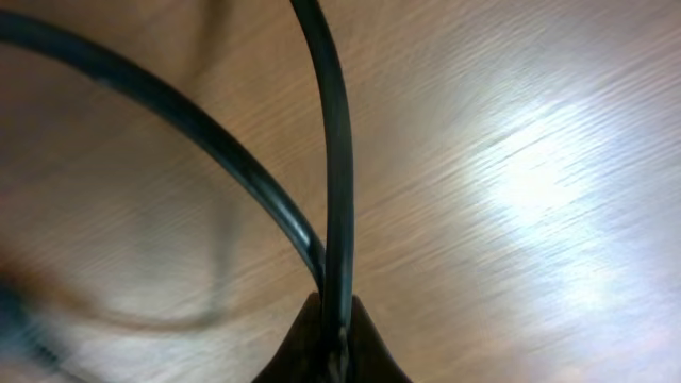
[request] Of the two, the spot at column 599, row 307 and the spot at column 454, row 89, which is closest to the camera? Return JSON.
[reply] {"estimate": "spot at column 454, row 89"}
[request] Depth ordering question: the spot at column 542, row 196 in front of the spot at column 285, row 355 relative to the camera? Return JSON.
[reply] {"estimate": false}
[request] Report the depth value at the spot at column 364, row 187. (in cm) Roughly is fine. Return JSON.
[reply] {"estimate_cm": 13}
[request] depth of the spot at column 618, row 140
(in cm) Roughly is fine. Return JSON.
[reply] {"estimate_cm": 13}
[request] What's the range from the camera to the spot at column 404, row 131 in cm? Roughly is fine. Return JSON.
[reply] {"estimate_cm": 12}
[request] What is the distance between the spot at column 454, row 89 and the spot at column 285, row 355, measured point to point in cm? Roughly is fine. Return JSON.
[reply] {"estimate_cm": 10}
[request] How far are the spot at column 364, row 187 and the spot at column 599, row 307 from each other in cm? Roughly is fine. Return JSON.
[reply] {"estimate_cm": 14}
